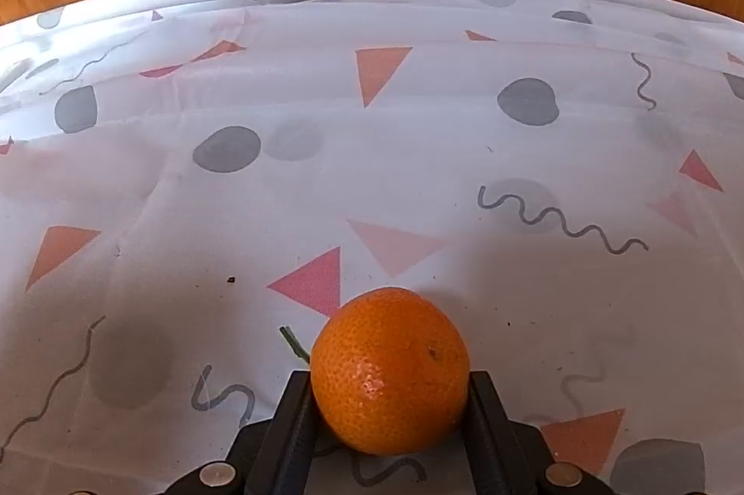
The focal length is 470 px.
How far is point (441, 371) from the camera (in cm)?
10.1
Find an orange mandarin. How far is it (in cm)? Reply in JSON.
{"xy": [393, 370], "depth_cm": 9.8}
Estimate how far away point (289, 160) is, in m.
0.186
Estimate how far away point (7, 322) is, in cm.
12.8
